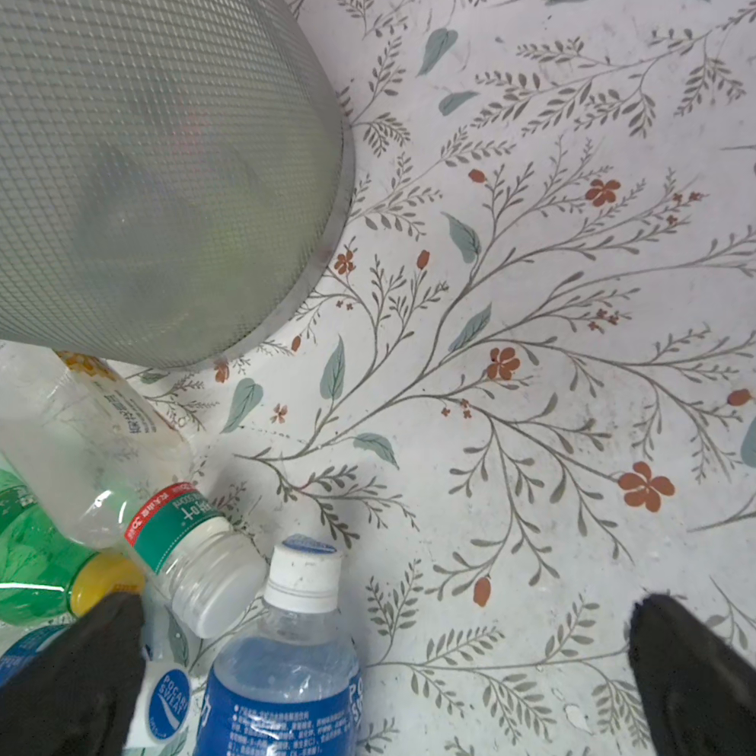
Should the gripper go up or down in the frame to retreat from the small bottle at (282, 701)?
Up
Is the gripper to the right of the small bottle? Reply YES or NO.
YES
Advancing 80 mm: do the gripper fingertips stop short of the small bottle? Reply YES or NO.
NO
